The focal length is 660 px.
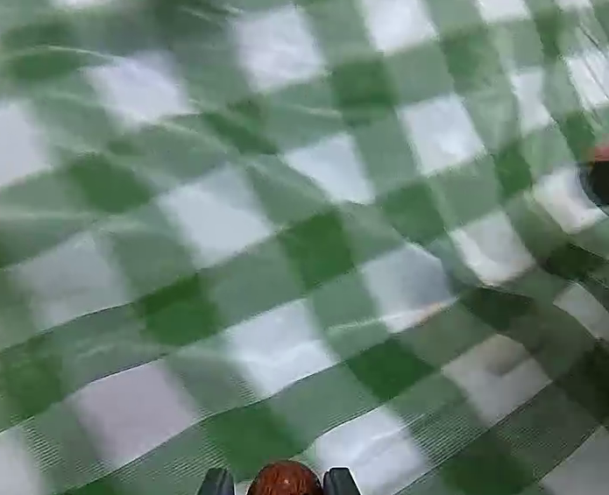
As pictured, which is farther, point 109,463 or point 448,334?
point 448,334

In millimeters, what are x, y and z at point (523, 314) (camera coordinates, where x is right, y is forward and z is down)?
(89, 253, 26)

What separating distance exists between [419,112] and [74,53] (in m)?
0.152

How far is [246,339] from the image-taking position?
0.240 metres

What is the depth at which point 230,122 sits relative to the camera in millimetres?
265

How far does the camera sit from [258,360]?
23.6cm

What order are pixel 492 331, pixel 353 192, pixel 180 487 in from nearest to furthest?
pixel 180 487 → pixel 492 331 → pixel 353 192

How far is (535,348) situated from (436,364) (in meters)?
0.041

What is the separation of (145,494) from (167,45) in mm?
171

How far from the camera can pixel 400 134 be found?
28.9 cm

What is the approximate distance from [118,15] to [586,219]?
0.226m

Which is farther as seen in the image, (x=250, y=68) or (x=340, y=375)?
(x=250, y=68)

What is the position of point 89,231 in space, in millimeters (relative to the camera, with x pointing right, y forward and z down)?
(-76, 223, -7)

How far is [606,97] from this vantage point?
0.332 metres

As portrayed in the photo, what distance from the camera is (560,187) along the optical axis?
1.003 ft

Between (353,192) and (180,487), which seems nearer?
(180,487)

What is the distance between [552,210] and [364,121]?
99 millimetres

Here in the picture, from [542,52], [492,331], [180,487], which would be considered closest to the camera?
[180,487]

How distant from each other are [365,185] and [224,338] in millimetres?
92

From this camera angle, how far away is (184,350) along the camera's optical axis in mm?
232

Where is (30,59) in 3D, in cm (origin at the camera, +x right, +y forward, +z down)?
(-10.2, 22.4, -7.4)

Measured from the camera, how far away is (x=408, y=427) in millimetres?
219

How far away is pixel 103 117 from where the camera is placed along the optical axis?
9.37 inches
